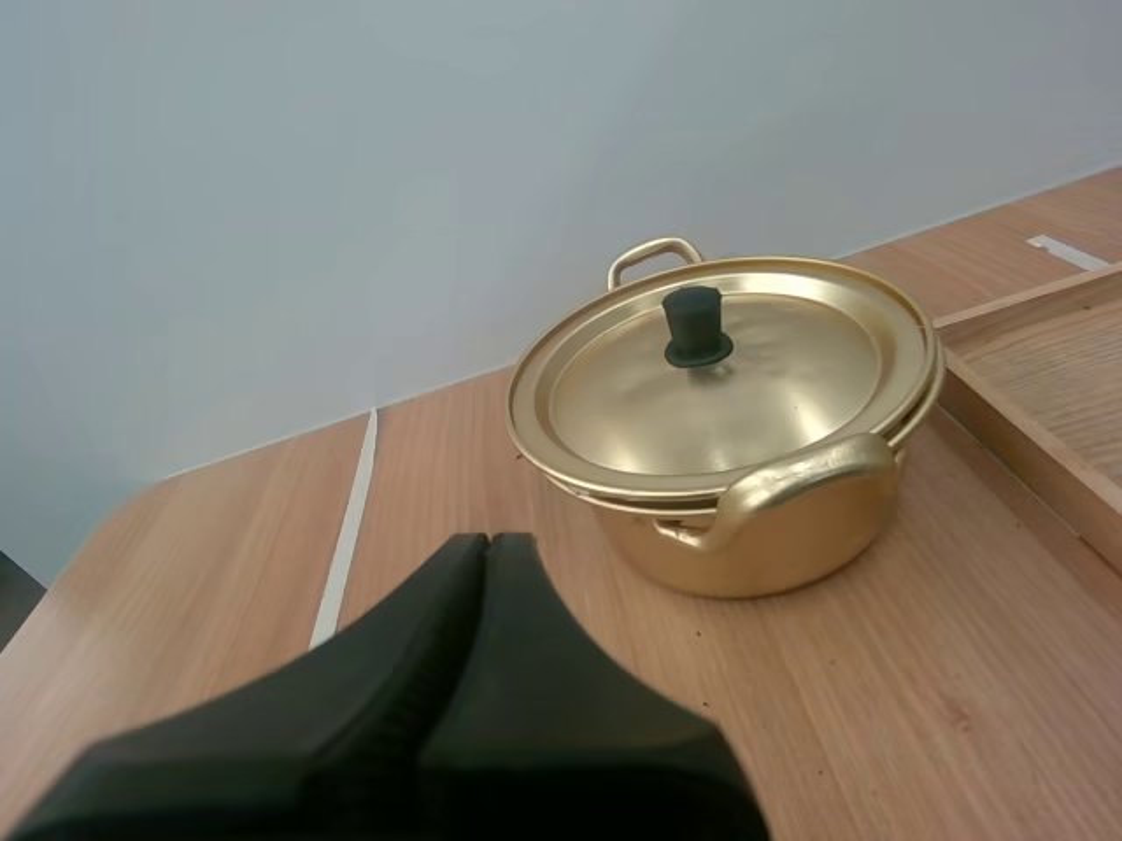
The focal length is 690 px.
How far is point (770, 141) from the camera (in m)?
0.438
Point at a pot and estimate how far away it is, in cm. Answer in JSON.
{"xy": [730, 407], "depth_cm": 24.9}
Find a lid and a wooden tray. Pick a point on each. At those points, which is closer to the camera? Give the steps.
Lid: pixel (710, 368), depth ≈ 26.6 cm
Wooden tray: pixel (1035, 358), depth ≈ 32.2 cm
Compare the depths: 26.6 < 32.2
Answer: lid
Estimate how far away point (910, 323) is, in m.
0.262
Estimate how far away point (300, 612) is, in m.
0.344
